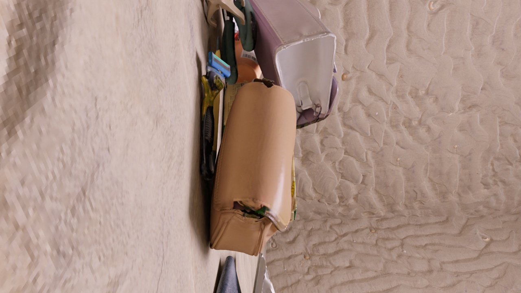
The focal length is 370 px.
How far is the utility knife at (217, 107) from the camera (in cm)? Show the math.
Opposite edges: (217, 36), (217, 155)
Actual size parallel to the image plane ≈ 15.4 cm
Size in pixels = 155 - 36 = 119 px
Distance from the camera = focal length · actual size / size in pixels = 370 · 15.4 / 119 = 47.9 cm
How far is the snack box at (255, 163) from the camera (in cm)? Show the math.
Opposite edges: (264, 80), (252, 224)
Actual size parallel to the image plane ≈ 23.8 cm
Size in pixels = √((264 - 252)² + (224 - 80)²) = 144 px
Distance from the camera = focal length · actual size / size in pixels = 370 · 23.8 / 144 = 61.2 cm
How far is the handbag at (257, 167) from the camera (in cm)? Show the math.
Opposite edges: (269, 80), (246, 253)
Actual size parallel to the image plane ≈ 21.4 cm
Size in pixels = √((269 - 246)² + (253 - 80)²) = 175 px
Distance from the camera = focal length · actual size / size in pixels = 370 · 21.4 / 175 = 45.2 cm
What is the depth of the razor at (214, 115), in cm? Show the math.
Opposite edges: (217, 56), (201, 175)
Actual size parallel to the image plane ≈ 13.7 cm
Size in pixels = √((217 - 201)² + (175 - 56)²) = 120 px
Distance from the camera = focal length · actual size / size in pixels = 370 · 13.7 / 120 = 42.2 cm
